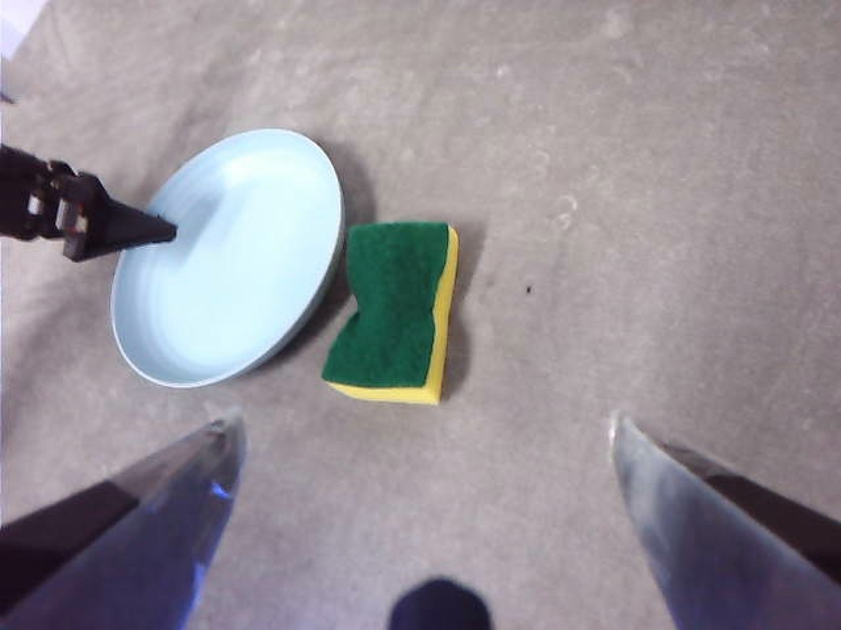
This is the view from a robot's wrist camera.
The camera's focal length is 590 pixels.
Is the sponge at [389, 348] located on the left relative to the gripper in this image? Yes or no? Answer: yes
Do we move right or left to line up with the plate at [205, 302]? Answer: left
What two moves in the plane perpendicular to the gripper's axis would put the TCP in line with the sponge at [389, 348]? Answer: left by 0.018 meters, down by 0.040 meters
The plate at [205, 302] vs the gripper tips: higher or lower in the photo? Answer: higher
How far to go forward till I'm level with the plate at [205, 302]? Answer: 0.293 meters
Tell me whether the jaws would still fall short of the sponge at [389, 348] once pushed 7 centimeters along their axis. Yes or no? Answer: yes
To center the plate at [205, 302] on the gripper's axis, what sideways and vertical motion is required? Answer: left by 0.164 meters, down by 0.077 meters
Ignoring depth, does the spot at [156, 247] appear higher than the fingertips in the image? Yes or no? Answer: yes
